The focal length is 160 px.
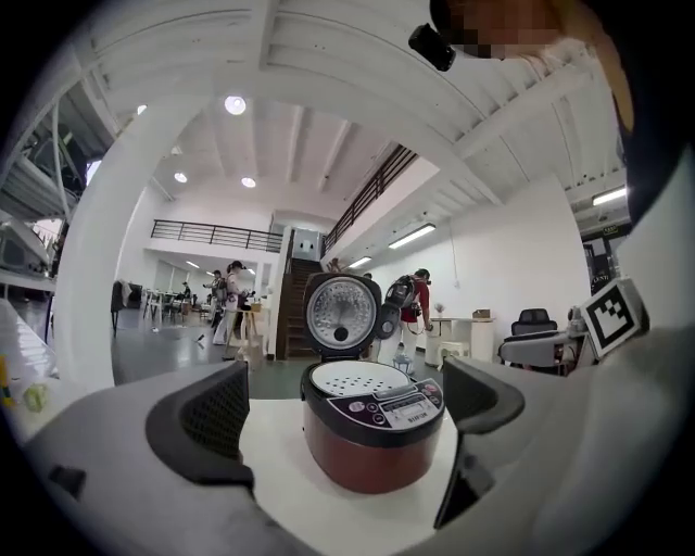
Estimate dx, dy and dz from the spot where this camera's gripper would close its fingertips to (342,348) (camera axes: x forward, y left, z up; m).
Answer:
(0.398, 0.028, -0.172)

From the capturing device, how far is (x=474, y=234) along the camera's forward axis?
7.468 ft

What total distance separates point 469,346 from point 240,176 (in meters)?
9.15

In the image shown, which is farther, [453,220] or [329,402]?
[453,220]

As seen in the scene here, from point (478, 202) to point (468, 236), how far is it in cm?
60.6

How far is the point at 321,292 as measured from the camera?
502 mm

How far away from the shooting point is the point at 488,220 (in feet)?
6.67

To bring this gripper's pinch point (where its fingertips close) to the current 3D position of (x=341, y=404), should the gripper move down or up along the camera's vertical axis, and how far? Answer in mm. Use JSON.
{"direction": "down", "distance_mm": 132}

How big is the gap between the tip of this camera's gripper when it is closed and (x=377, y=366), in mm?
407

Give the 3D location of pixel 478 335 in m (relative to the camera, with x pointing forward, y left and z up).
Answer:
(1.720, -1.668, -0.724)

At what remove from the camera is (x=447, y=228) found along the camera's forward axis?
278.2 cm

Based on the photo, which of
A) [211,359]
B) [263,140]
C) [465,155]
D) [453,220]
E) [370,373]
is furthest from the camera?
[263,140]

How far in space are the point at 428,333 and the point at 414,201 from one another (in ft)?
6.62

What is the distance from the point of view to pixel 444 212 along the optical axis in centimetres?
261.3

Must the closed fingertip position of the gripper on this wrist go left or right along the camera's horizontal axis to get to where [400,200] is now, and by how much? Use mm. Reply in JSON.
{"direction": "right", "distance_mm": 741}

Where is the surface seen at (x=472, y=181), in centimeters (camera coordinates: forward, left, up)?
(152.7, -150.7, 118.2)

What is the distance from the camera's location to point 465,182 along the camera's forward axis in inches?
73.06

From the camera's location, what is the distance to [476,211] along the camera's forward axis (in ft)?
7.30

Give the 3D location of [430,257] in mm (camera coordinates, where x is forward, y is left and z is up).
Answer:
(3152, -1688, 435)

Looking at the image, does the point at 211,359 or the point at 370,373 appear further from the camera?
the point at 211,359

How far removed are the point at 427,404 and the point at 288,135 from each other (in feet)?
22.23

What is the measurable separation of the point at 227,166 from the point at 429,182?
7585 mm

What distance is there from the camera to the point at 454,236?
263.8cm

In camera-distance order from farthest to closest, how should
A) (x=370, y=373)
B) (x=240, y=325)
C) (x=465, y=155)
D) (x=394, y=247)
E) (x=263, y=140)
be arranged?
(x=263, y=140)
(x=394, y=247)
(x=240, y=325)
(x=465, y=155)
(x=370, y=373)

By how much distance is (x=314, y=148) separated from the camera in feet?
16.11

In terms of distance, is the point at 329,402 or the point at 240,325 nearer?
the point at 329,402

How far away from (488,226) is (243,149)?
24.626 ft
